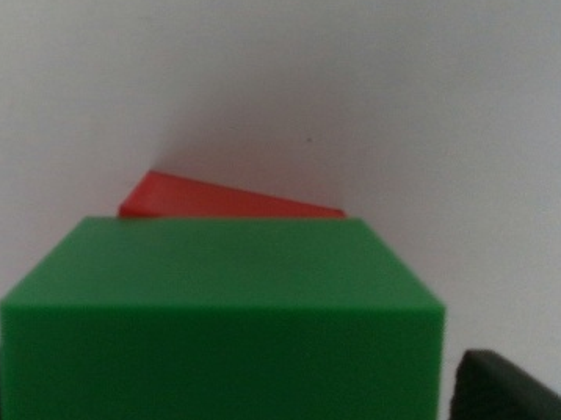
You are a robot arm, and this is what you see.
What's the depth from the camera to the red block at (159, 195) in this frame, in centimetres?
~16.9 cm

